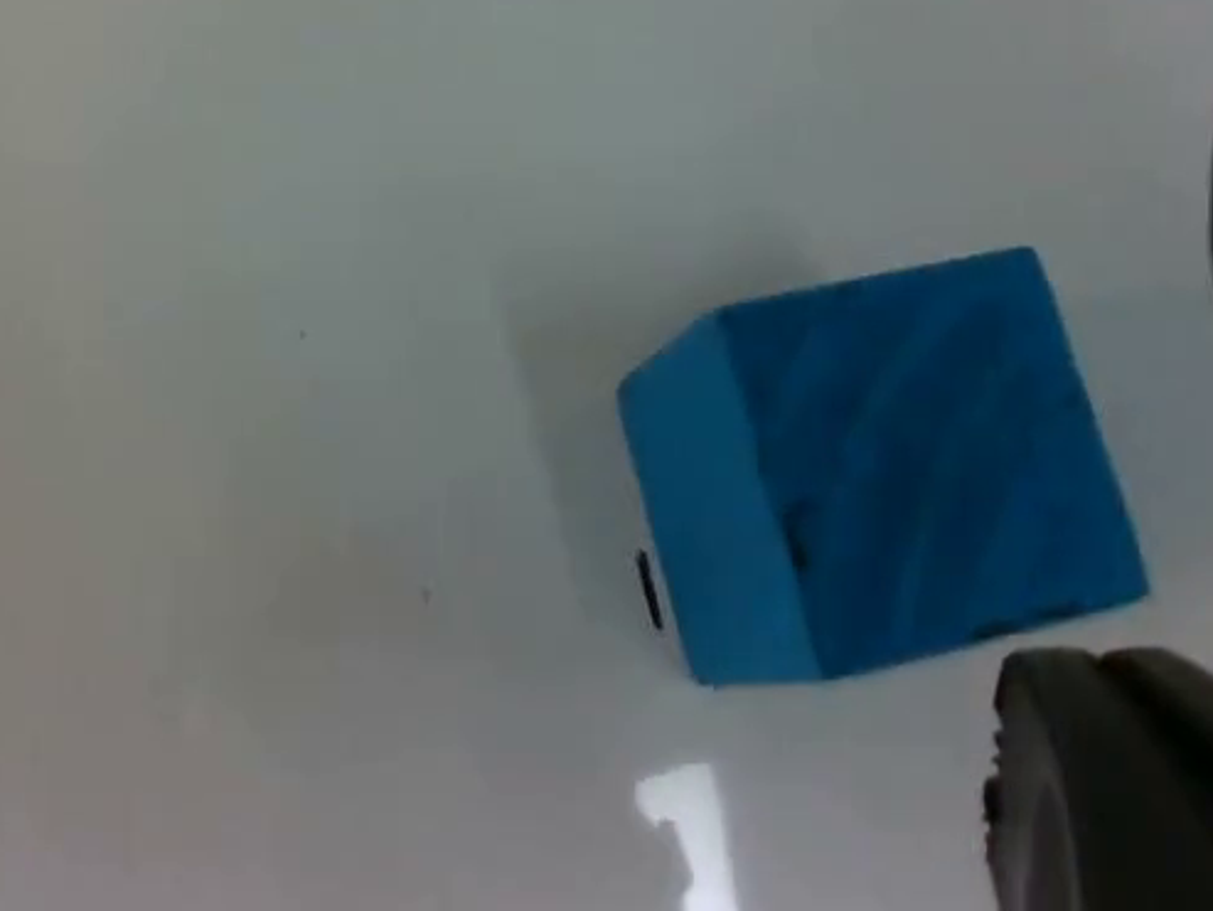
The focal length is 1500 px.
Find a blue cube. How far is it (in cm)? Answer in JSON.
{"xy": [872, 461], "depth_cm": 19.8}
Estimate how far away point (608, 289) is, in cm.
25.5
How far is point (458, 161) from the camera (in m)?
0.255
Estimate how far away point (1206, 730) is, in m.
0.102
